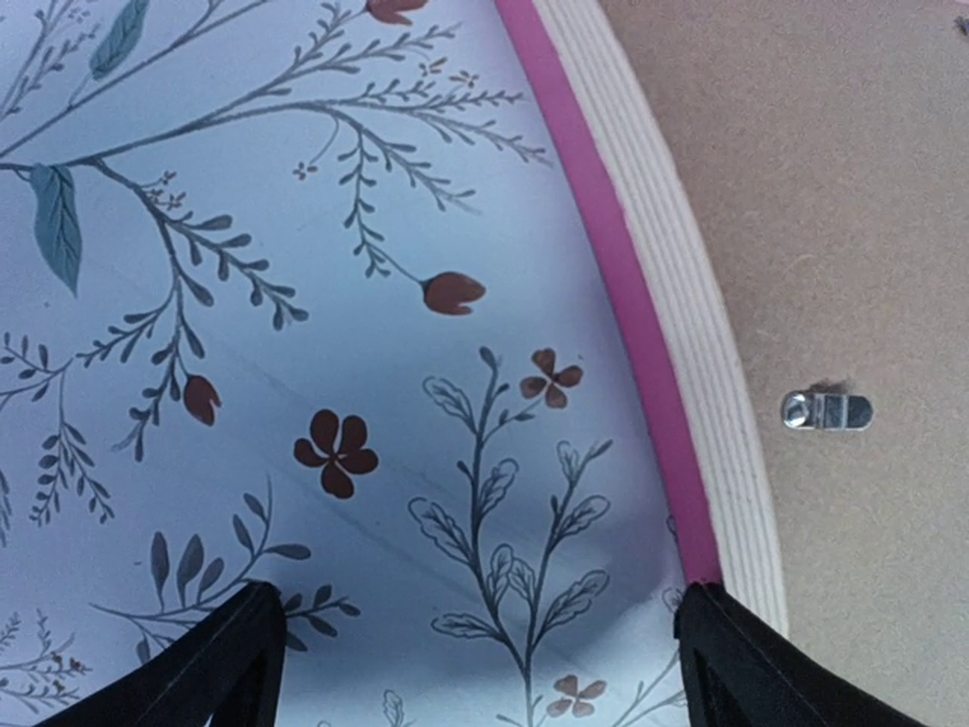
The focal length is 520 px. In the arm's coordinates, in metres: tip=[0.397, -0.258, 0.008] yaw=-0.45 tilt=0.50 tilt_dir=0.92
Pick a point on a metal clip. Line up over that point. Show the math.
Metal clip: at (809, 409)
Spot straight below the gripper: (478, 603)
Gap right in the picture ~ 0.082 m
Gap up in the picture ~ 0.040 m
Picture right, in the arm's axes = (cos(yaw), sin(yaw)) = (cos(-0.45), sin(-0.45)) = (0.900, -0.435)
Picture up, in the arm's axes = (-sin(yaw), cos(yaw)) = (0.435, 0.900)
Move = gap right * picture right + gap up * picture up = 0.082 * (0.900, -0.435) + 0.040 * (0.435, 0.900) = (0.091, 0.000) m
Target = tip + move = (0.397, -0.258) + (0.091, 0.000) = (0.488, -0.258) m
Length of the move = sqrt(0.091**2 + 0.000**2) = 0.091 m
Lined up before the move (within 0.02 m)? 0.091 >= 0.02, so no
